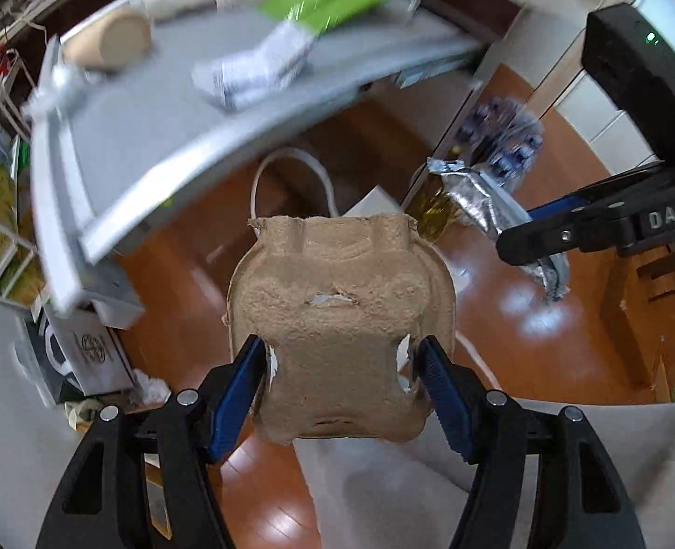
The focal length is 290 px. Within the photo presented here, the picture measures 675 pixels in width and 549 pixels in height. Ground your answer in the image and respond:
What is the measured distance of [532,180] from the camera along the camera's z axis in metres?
1.10

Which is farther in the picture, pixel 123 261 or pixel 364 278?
pixel 123 261

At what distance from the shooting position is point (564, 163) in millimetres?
1216

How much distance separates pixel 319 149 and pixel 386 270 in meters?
0.55

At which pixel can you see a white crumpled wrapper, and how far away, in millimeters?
[254, 68], 146 millimeters

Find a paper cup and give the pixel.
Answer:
(109,45)

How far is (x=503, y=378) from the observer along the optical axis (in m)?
0.85

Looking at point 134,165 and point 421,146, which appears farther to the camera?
point 421,146

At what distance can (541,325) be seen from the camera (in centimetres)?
91.9

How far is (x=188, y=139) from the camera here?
0.12m

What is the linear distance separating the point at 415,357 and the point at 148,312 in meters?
0.90

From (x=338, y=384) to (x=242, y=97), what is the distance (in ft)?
0.51

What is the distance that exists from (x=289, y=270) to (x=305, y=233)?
0.85 inches

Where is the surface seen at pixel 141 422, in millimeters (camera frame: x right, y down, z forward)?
(-58, 44, 62)

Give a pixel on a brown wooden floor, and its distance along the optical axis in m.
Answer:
[544, 355], 0.889 m

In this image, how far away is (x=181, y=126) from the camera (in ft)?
0.42

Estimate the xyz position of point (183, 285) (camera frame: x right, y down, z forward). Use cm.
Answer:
(-47.1, 3.4, 79.1)

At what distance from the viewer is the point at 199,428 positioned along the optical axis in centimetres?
6.3

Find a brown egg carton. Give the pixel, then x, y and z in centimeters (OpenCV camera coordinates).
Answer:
(340, 322), at (0.1, 1.7, 10.1)

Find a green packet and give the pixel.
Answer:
(329,0)

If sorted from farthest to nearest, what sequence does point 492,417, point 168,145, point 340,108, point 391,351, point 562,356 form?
point 562,356 > point 340,108 > point 168,145 > point 391,351 > point 492,417

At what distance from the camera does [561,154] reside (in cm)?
123.4
